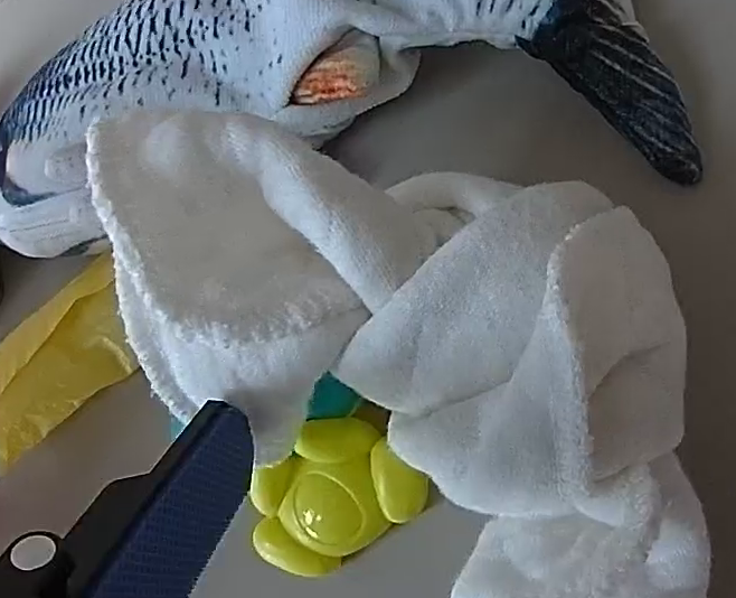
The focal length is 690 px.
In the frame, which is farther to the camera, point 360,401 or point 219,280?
point 360,401

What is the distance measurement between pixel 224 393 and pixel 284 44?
89 mm

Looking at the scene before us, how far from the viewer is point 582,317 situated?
9.7 centimetres

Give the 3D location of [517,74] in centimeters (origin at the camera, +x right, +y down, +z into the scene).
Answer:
(4.0, -6.1, 17.7)

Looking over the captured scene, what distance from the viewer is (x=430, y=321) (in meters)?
0.110

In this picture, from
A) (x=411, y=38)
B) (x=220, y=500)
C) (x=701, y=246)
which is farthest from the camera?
(x=411, y=38)

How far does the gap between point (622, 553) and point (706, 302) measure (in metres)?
0.068

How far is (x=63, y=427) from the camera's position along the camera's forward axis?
0.690ft

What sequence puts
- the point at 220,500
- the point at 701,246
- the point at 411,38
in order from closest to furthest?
the point at 220,500
the point at 701,246
the point at 411,38

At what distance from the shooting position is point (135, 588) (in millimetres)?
81

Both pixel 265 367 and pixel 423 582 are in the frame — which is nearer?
pixel 265 367

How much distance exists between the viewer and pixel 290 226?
116 millimetres

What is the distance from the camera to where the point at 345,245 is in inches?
4.45

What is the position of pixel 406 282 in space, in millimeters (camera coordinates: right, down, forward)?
(6, -3, 112)

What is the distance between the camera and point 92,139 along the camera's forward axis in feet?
0.365

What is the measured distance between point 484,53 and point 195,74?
3.18 inches

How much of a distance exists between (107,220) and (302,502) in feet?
0.238

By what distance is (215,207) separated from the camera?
0.113 meters

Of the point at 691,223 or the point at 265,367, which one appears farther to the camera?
the point at 691,223

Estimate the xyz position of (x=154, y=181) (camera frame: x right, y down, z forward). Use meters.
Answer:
(-0.036, -0.018, 0.109)

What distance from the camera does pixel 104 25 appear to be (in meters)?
0.186

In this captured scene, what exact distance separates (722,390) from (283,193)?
0.096 m

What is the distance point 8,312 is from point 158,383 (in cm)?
16.6
